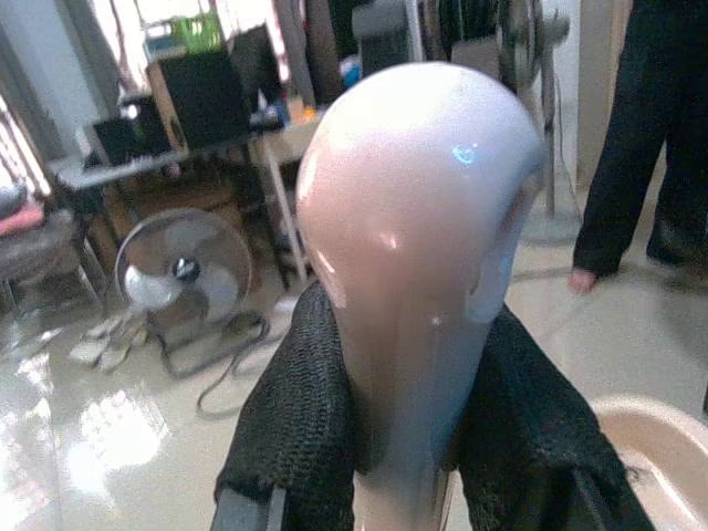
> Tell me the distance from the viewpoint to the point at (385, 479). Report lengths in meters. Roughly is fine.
0.07 m.
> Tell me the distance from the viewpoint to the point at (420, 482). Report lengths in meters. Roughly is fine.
0.07 m.
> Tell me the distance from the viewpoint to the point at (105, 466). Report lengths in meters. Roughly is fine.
1.13 m.
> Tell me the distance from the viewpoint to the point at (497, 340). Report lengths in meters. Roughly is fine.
0.07 m.
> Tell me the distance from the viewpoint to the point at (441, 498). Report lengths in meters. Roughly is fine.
0.08 m.
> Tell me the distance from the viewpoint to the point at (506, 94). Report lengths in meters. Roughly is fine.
0.06 m.
